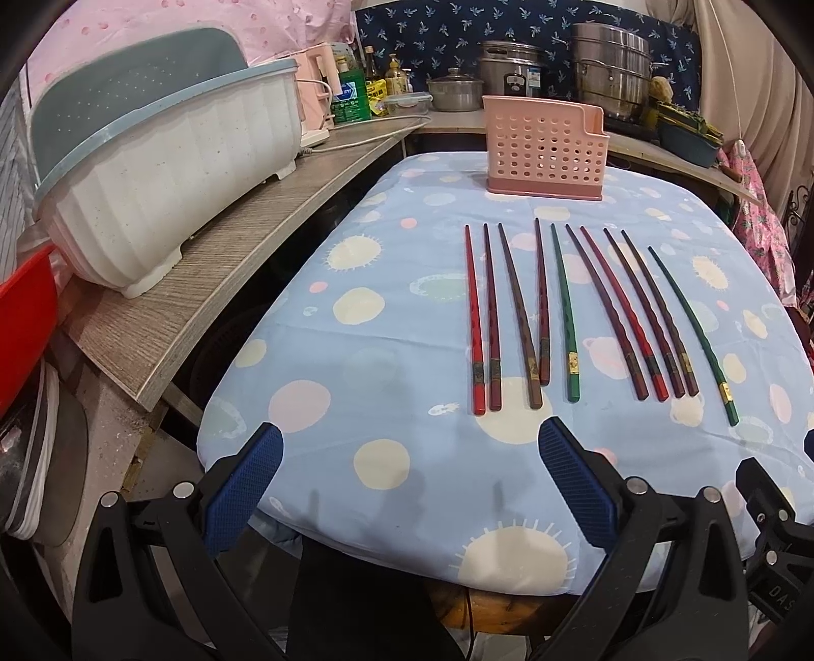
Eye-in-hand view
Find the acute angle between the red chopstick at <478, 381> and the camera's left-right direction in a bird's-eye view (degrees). roughly 84°
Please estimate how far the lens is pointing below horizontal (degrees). roughly 47°
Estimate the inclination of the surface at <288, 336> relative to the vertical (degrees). roughly 90°
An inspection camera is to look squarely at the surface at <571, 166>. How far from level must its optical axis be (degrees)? roughly 0°
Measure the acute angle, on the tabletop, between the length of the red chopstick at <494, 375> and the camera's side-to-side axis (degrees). roughly 81°
